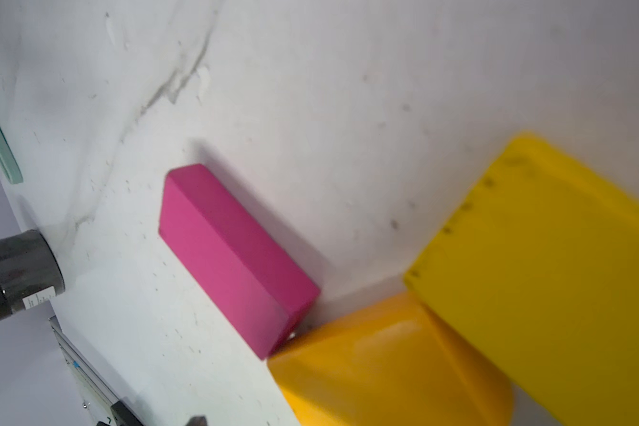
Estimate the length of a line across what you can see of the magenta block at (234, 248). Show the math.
Actual size ≈ 2.9 cm
Endpoints: (198, 283), (260, 225)
Apparent size = sqrt((260 - 198)^2 + (283 - 225)^2) = 85 px
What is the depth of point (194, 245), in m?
0.104
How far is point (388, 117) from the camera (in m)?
0.067
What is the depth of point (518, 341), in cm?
5.4
